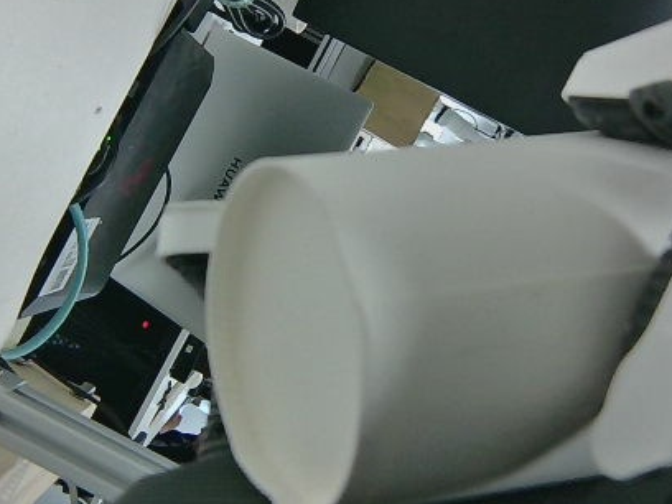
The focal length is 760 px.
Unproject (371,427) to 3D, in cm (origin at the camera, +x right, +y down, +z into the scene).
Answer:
(0.4, 2.2, 9.7)

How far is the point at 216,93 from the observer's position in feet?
2.791

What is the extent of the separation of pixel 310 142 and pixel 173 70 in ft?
0.676

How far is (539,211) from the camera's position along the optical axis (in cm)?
10.7

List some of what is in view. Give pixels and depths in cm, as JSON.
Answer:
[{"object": "white cup", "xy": [415, 312], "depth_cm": 9.7}]

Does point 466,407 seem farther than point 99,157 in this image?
No

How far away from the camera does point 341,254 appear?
10.0 centimetres

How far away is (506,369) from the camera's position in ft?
0.330

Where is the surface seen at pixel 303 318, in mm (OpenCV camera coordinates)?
(-4, 9, 108)

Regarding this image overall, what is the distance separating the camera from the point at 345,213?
103 mm

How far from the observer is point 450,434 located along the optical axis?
0.100 m

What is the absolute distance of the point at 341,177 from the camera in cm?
10.9

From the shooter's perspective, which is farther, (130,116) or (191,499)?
(130,116)

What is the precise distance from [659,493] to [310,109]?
75.1 centimetres

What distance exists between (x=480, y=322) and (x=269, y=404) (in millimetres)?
35

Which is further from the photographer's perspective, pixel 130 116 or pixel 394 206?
pixel 130 116

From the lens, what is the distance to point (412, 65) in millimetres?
693

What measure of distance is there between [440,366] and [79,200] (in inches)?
21.50
